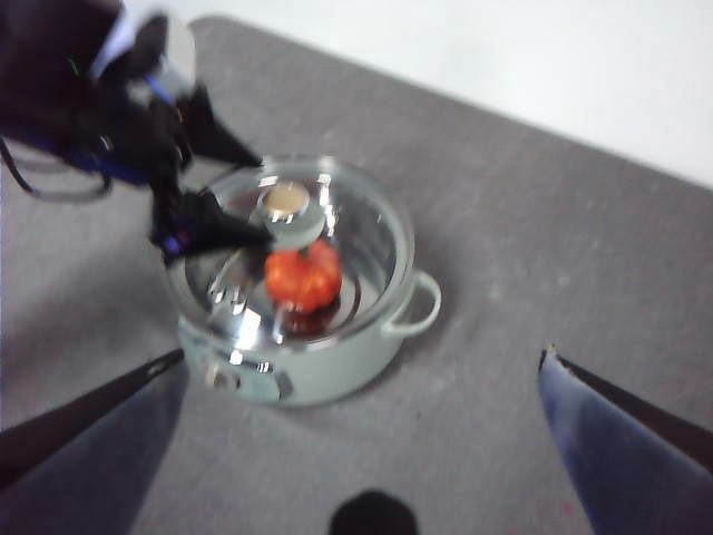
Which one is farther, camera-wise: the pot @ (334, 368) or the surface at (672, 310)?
The surface at (672, 310)

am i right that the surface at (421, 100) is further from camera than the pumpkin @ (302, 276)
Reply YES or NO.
YES

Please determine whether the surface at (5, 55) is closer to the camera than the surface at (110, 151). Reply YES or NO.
YES

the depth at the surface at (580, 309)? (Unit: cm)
About 60.0 centimeters

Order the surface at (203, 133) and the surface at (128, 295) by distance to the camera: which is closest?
The surface at (203, 133)

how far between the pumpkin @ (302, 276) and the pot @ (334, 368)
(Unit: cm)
About 9.8 centimeters

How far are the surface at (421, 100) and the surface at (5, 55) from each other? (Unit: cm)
About 65.0 centimeters

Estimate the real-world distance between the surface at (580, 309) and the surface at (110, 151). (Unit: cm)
About 51.7 centimeters

